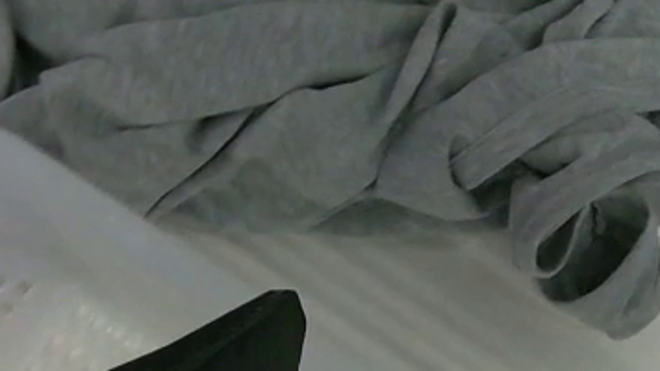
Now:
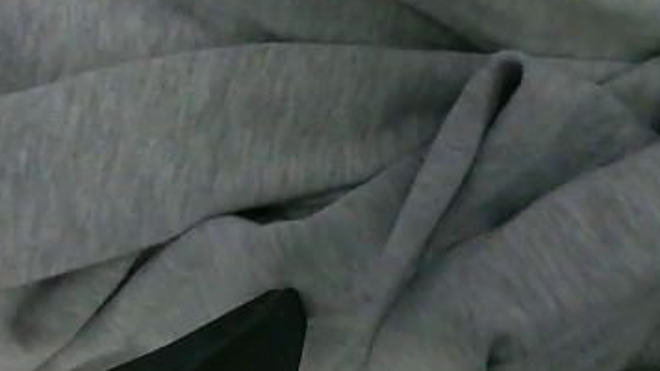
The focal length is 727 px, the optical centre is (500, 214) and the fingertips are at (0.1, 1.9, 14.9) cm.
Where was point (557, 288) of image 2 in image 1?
[484, 115]
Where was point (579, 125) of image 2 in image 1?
[488, 43]
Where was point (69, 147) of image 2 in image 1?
[222, 46]
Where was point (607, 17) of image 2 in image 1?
out of view
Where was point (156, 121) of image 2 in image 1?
[265, 35]
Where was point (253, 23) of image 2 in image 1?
out of view
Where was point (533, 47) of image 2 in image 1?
[461, 0]
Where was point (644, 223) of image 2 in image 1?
[528, 85]
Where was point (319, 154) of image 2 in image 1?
[349, 58]
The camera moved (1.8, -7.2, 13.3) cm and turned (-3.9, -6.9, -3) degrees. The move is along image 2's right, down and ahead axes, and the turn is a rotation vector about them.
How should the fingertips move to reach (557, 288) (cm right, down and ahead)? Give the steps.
Match in image 1: (484, 115)
Lens distortion: small
With the camera's turn undone = (484, 115) rotated by (3.9, 6.9, 3) degrees = (579, 65)
Parallax in y = 65 − 288 = -223 px
Pixels from centre = 65 − 214 = -149 px
Depth = (focal length × move down − pixels from centre × move ahead) / parallax = (727 × (-7.2) − (-149) × 13.3) / (-223) = (-5234.4 − (-1981.7)) / (-223) = -3252.7 / (-223) = 14.6 cm
Right of the camera = (x − centre x) × depth / focal length = (557 − 500) × 14.6 / 727 = 1.1 cm
Down from the camera = (y − centre y) × depth / focal length = (288 − 214) × 14.6 / 727 = 1.5 cm
From the fingertips = (right, down, depth) − fingertips = (1.1, 1.5, 14.6) − (0.1, 1.9, 14.9) = (1.0, -0.4, -0.3) cm
Would closing now pinch that exact spot? yes
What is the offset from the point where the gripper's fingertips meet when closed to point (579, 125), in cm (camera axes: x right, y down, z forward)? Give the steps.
Match in image 1: (488, 43)
Lens distortion: small
With the camera's turn undone = (488, 43) rotated by (3.9, 6.9, 3) degrees = (587, -9)
Parallax in y = -9 − 125 = -134 px
Pixels from centre = -9 − 214 = -223 px
Depth = (focal length × move down − pixels from centre × move ahead) / parallax = (727 × (-7.2) − (-223) × 13.3) / (-134) = (-5234.4 − (-2965.9)) / (-134) = -2268.5 / (-134) = 16.9 cm
Right of the camera = (x − centre x) × depth / focal length = (579 − 500) × 16.9 / 727 = 1.8 cm
Down from the camera = (y − centre y) × depth / focal length = (125 − 214) × 16.9 / 727 = -2.1 cm
From the fingertips = (right, down, depth) − fingertips = (1.8, -2.1, 16.9) − (0.1, 1.9, 14.9) = (1.7, -4.0, 2.0) cm
Would closing now pinch that exact spot? no
